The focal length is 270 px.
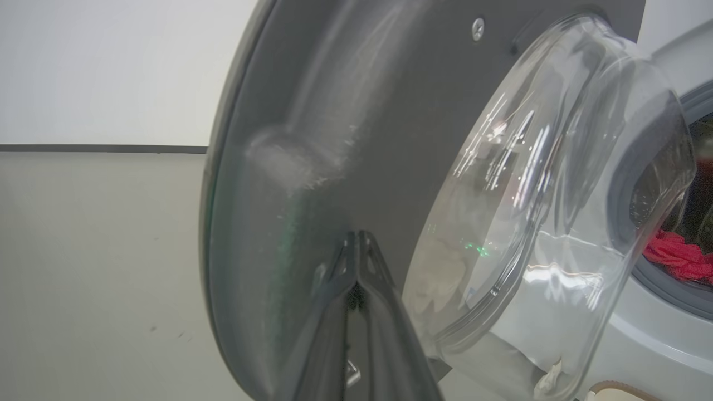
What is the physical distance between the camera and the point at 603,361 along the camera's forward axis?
0.466 metres

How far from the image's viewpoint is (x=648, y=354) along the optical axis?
0.411 m

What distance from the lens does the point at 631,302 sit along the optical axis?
1.376 feet

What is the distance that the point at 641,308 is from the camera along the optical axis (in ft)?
1.356
